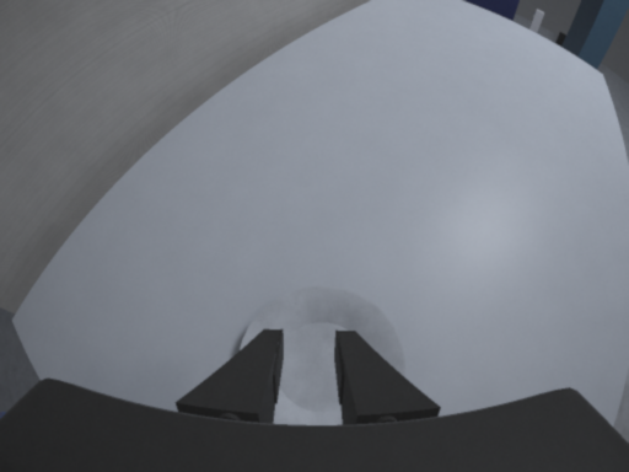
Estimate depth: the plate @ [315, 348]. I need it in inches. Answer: ~12.9 inches
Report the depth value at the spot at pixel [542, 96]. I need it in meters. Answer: ~0.571 meters
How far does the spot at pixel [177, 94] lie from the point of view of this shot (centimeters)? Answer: ~52.9 centimeters
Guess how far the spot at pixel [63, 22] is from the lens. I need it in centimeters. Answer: ~25.1 centimeters
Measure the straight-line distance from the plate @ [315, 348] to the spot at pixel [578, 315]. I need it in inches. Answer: ~15.6 inches
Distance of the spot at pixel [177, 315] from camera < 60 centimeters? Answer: yes
